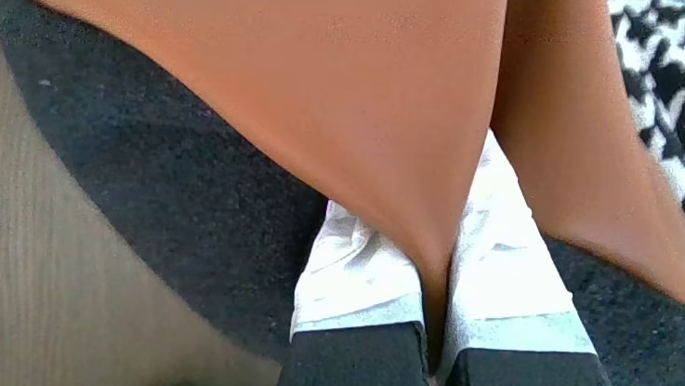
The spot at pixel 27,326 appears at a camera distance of 515 mm.
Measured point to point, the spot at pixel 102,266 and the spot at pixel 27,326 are 73 mm apart.
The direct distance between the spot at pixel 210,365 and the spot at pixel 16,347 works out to 184 mm.
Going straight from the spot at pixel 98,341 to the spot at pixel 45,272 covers 84 mm.
